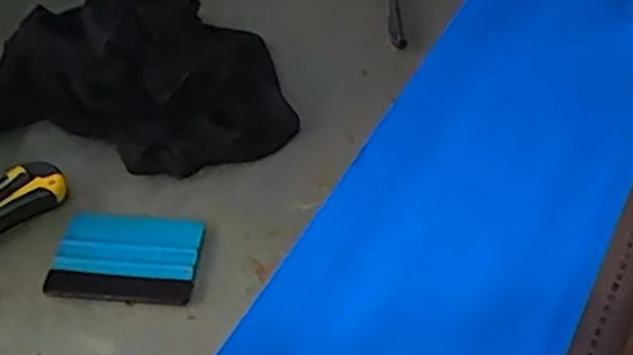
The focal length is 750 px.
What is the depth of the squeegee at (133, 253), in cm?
51.6
